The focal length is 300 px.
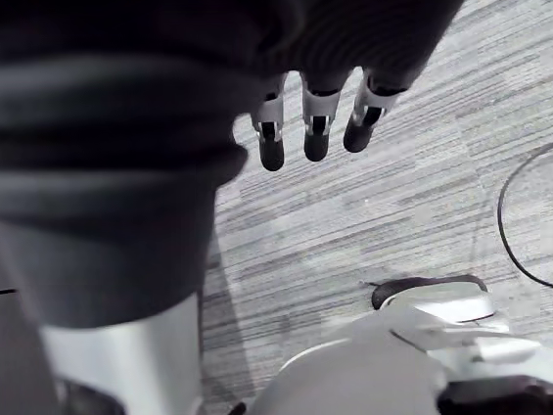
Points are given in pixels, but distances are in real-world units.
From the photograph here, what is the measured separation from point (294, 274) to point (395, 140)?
0.370 meters

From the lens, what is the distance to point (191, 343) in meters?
0.075

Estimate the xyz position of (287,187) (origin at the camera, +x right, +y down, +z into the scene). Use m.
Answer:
(0.025, -0.047, 0.706)

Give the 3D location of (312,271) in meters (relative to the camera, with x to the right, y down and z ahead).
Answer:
(0.082, 0.147, 0.669)

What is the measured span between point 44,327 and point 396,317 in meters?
0.200

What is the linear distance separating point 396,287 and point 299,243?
0.225 meters

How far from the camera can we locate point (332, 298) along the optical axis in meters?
0.649

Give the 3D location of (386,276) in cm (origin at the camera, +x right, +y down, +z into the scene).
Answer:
(22.9, 14.5, 61.3)

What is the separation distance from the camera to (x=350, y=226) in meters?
0.647

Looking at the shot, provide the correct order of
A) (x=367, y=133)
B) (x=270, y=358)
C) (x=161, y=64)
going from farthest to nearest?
(x=270, y=358) → (x=367, y=133) → (x=161, y=64)

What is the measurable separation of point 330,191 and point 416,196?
0.584 feet

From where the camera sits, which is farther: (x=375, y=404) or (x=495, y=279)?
(x=495, y=279)

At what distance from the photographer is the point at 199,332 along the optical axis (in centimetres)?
7.8

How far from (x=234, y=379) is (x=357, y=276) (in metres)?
0.395

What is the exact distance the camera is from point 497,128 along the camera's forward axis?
56.8 cm

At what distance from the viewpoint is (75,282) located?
58mm

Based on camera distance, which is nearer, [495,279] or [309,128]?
[309,128]

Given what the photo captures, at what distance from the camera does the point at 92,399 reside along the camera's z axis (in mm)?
66

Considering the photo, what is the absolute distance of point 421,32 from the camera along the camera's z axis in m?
0.076

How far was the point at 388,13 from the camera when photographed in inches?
2.65

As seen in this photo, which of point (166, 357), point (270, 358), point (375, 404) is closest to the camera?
point (166, 357)

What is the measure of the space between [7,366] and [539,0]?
999 mm

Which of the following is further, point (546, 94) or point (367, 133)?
point (546, 94)
